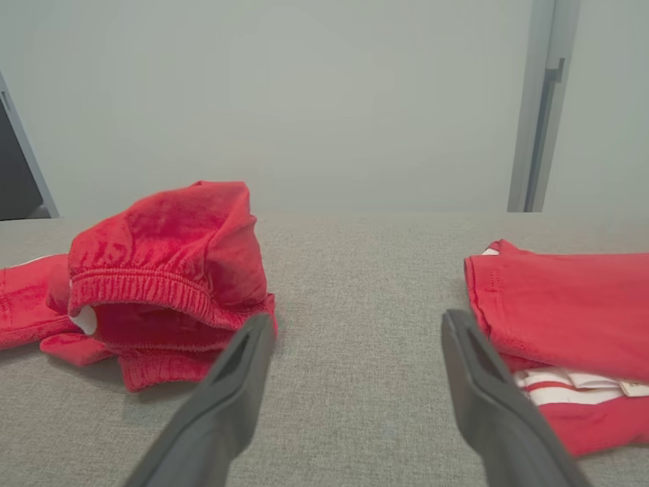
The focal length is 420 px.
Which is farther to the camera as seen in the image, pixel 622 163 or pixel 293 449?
pixel 622 163

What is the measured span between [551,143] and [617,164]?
0.13m

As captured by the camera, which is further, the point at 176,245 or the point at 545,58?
the point at 545,58

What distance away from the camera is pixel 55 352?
0.28m

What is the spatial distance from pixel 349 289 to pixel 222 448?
0.887 feet

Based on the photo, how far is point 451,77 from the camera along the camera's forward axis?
2.396 ft

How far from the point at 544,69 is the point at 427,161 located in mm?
237

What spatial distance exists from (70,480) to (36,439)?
0.04 metres

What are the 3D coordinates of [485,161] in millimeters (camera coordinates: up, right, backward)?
(150, 296, -780)

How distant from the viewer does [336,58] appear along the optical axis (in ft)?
2.46

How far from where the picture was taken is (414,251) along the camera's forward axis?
40.0cm

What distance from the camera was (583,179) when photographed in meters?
0.76

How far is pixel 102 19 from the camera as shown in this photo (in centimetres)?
79.0

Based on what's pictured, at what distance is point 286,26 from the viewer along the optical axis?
744 mm

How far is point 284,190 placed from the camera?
0.87 m

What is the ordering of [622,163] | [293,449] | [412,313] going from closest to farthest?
[293,449] < [412,313] < [622,163]

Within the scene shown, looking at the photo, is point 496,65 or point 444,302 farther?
point 496,65

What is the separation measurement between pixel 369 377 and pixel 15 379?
0.24 meters

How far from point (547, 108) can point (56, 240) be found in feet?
2.49

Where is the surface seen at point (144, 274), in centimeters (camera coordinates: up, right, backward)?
(-1.6, -9.2, -22.1)

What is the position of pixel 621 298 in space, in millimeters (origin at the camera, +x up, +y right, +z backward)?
(-36, 197, -266)

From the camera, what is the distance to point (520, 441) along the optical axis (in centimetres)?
6.6

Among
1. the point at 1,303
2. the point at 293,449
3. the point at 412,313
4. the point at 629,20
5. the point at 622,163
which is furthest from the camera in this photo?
the point at 622,163
